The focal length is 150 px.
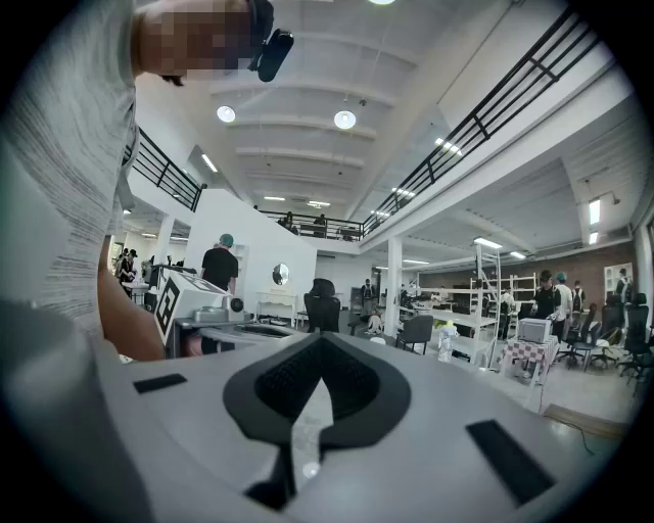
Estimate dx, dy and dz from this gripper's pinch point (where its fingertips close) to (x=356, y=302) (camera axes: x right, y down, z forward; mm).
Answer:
(1173, 1632, 5448)

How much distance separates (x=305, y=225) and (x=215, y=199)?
3.15 meters

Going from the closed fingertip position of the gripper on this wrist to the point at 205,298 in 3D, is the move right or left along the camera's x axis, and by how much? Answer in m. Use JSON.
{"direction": "left", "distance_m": 0.127}

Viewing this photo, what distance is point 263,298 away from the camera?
375.6 centimetres

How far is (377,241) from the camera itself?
439.1cm

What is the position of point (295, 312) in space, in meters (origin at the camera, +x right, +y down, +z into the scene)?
(-0.725, 1.358, 3.690)

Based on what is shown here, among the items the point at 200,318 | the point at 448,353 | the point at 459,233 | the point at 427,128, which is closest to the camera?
the point at 200,318

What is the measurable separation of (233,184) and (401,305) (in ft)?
22.58

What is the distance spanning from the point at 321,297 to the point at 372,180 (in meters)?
4.53

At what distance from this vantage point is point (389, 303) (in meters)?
3.37

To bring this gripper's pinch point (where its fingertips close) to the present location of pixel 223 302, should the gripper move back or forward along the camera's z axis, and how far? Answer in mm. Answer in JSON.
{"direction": "forward", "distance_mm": 52}

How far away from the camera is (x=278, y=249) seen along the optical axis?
4.04m

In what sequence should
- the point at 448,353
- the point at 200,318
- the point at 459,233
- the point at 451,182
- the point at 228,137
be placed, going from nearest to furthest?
the point at 200,318 → the point at 448,353 → the point at 451,182 → the point at 459,233 → the point at 228,137

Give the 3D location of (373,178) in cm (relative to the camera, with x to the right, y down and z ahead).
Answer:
(158.1, -259.2, 455.9)

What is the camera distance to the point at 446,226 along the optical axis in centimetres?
302.5

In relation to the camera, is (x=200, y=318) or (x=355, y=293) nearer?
(x=200, y=318)

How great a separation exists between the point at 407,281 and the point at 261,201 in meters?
6.51

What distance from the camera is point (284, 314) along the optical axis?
3.77m

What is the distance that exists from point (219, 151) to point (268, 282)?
15.370 ft

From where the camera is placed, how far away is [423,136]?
272.5cm

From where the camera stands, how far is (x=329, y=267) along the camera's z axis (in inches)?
229.52

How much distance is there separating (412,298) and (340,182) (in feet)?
16.91

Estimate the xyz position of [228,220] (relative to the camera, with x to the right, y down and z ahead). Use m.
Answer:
(-2.736, -1.071, 3.893)

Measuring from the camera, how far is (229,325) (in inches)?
5.83

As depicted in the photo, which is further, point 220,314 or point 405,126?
point 405,126

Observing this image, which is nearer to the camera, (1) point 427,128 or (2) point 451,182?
(2) point 451,182

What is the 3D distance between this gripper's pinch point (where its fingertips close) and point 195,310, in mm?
137
